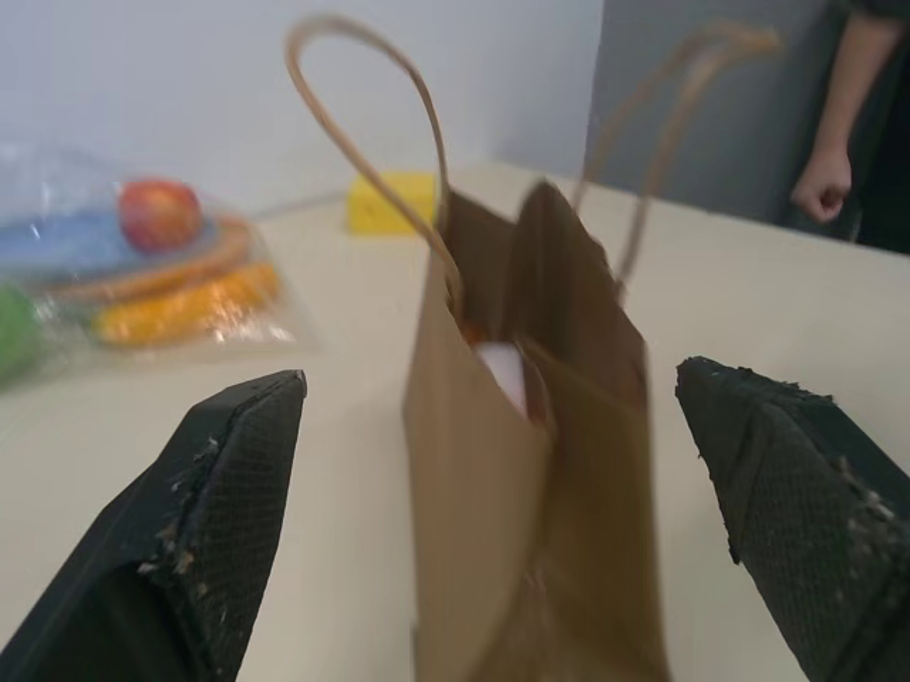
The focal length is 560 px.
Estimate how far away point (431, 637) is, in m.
0.218
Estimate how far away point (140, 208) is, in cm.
46.4
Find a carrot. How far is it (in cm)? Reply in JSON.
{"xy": [219, 304], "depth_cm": 43.8}
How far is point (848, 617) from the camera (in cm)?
6.3
